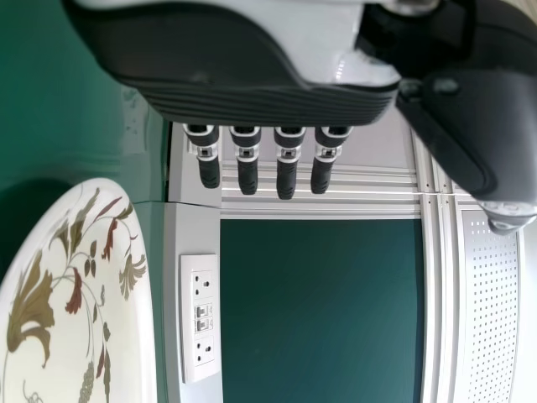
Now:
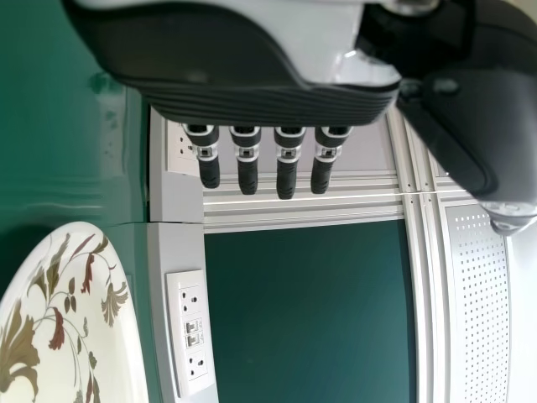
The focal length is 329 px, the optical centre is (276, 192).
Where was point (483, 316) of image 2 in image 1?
[492, 322]
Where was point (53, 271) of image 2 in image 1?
[77, 229]
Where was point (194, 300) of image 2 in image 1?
[206, 284]
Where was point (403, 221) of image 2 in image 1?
[419, 220]
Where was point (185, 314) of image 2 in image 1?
[197, 298]
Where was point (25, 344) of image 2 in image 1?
[41, 301]
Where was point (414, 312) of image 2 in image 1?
[425, 314]
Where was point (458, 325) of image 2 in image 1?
[466, 330]
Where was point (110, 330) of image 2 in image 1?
[125, 303]
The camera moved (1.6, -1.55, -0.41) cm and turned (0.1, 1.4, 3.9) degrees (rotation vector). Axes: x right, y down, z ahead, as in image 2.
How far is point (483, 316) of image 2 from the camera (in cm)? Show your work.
Match in image 1: (492, 322)
Lens distortion: too large to triangulate
Estimated depth ≈ 53.1 cm
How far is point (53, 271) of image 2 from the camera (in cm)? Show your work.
Match in image 1: (77, 229)
Lens distortion: too large to triangulate
Estimated depth ≈ 13.8 cm
